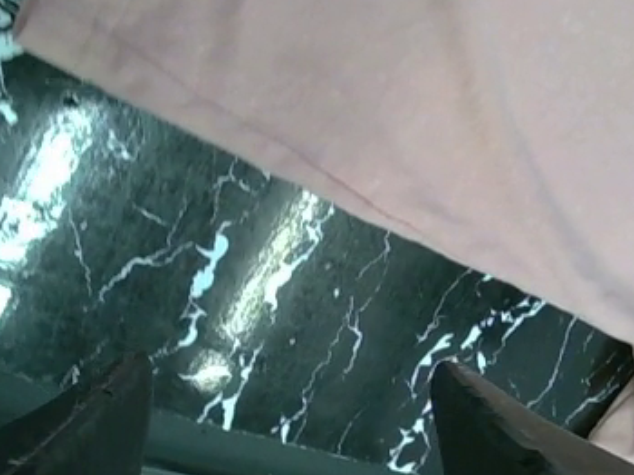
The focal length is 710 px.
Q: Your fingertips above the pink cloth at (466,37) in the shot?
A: No.
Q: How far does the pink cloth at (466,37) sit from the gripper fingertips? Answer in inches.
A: Right now, the pink cloth is 7.5 inches from the gripper tips.
